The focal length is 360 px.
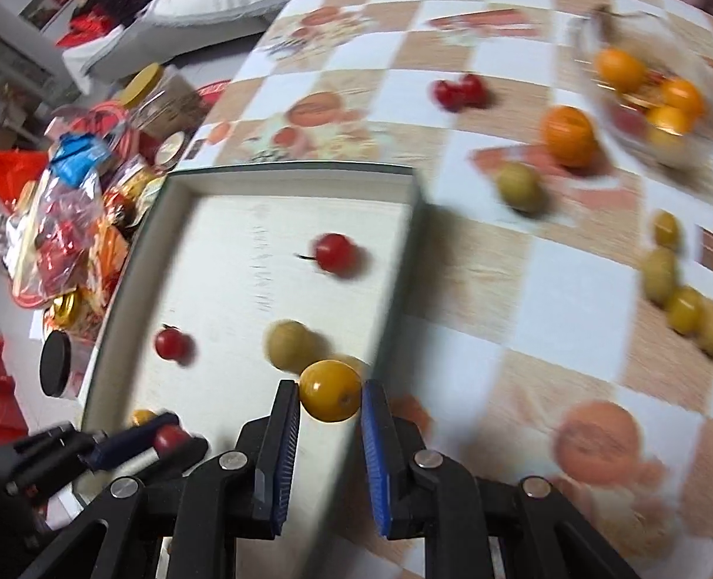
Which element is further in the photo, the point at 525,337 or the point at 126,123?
the point at 126,123

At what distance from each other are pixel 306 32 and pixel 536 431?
41.4cm

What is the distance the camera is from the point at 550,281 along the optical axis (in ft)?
0.555

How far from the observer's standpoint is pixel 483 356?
170 mm

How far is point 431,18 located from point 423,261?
0.822ft

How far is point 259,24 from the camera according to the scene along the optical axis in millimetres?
1102

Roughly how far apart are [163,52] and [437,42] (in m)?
1.871

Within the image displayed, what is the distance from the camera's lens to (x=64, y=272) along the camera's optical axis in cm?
47.3

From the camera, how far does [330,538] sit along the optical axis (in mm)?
162

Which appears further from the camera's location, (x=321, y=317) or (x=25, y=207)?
(x=25, y=207)

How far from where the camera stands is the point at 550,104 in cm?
19.9

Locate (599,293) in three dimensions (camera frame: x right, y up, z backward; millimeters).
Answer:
(127, -1, -158)

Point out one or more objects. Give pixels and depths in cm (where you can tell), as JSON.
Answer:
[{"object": "loose orange", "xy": [569, 135], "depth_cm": 16.1}, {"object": "glass bowl", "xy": [649, 100]}, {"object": "yellow cherry tomato", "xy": [331, 391], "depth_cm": 11.4}]

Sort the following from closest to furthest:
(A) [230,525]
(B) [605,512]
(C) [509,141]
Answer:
(A) [230,525]
(B) [605,512]
(C) [509,141]

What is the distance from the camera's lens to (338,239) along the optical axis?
0.196 metres

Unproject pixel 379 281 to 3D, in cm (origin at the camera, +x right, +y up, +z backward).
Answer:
(1.3, 0.5, -20.0)

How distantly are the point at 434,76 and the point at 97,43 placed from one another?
2387mm

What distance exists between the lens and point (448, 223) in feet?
0.653
